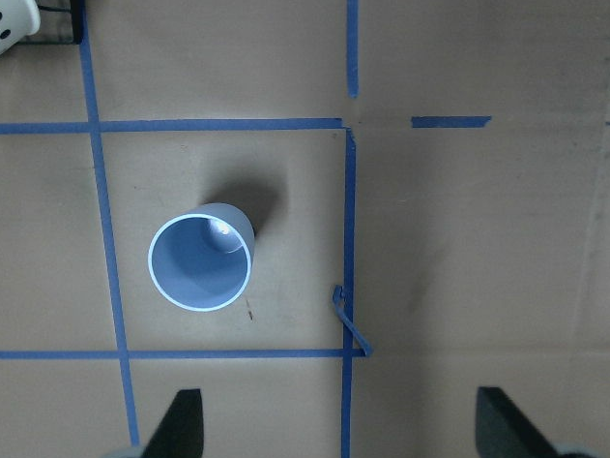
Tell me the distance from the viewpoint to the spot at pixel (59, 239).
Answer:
approximately 44.7 cm
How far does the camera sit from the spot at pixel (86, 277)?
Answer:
approximately 45.8 cm
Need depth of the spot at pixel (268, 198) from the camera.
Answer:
approximately 43.4 cm
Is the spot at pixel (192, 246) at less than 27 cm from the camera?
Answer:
no
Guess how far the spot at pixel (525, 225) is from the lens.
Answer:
approximately 43.7 cm
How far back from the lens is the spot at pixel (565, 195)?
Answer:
approximately 42.9 cm
